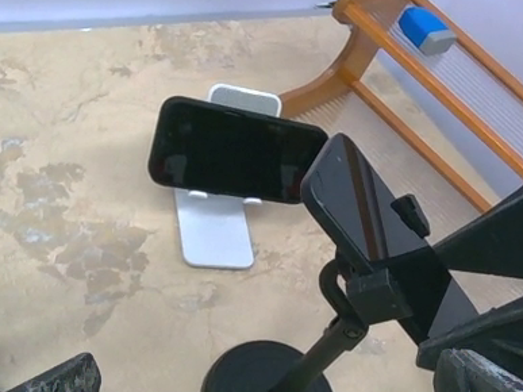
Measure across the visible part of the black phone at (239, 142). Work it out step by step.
Actual size ≈ 7.5 cm
Edge pixels: (228, 195), (246, 111)
Size in pixels = √((246 - 228)² + (195 - 111)²) = 86 px
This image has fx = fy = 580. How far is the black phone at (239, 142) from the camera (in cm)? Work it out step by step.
Distance from the camera = focal length · actual size / size in pixels = 580 · 7.5 / 86 = 50.6 cm
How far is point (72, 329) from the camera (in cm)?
43.4
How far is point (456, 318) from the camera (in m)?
0.310
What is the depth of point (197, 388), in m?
0.450
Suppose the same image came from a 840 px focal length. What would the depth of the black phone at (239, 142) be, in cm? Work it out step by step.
Distance from the camera = focal length · actual size / size in pixels = 840 · 7.5 / 86 = 73.3 cm
